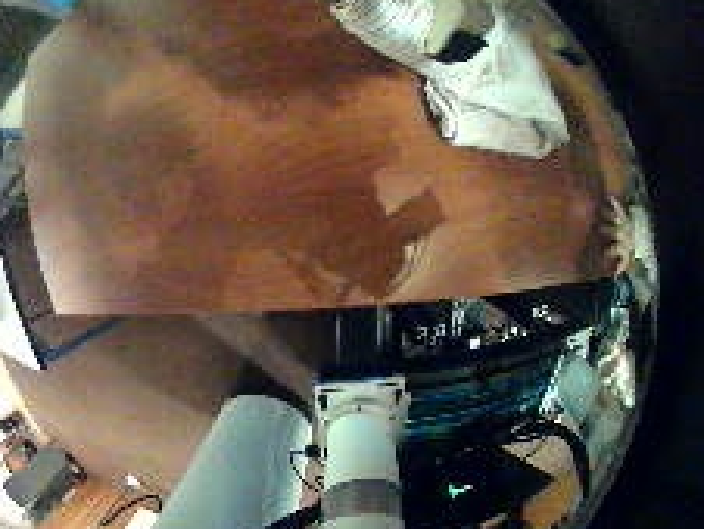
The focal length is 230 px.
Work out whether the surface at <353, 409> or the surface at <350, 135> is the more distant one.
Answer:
The surface at <353, 409>, by depth.
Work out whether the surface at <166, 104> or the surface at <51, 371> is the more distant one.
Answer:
The surface at <51, 371>, by depth.
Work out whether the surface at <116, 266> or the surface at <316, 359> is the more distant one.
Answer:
The surface at <316, 359>, by depth.
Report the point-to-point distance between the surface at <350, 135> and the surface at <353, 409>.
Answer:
32.6 cm
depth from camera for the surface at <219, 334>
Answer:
Approximately 96.8 cm.
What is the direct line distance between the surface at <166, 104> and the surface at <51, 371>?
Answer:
Straight line: 313.4 cm.
